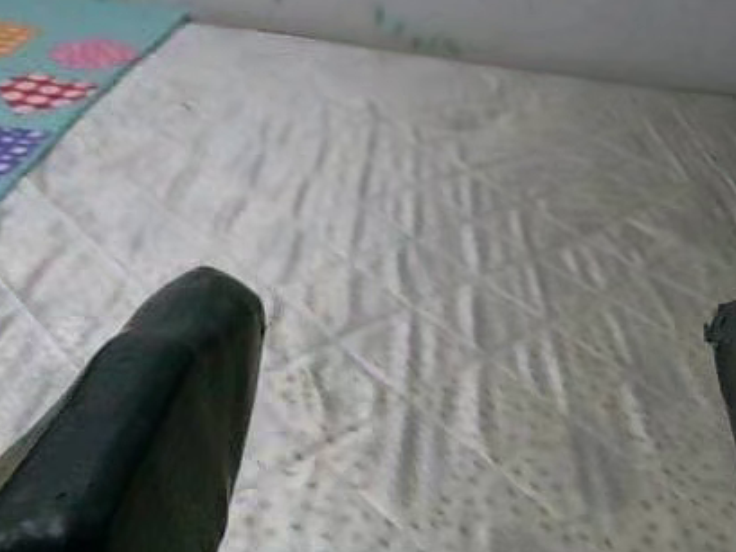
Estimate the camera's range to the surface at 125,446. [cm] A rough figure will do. 6 cm
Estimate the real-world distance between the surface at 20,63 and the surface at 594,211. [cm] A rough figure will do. 87 cm
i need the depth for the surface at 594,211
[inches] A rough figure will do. 37 in
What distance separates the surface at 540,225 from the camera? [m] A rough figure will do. 0.90 m
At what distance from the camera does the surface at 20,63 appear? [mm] 1140 mm
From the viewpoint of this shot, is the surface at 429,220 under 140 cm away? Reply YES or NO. YES
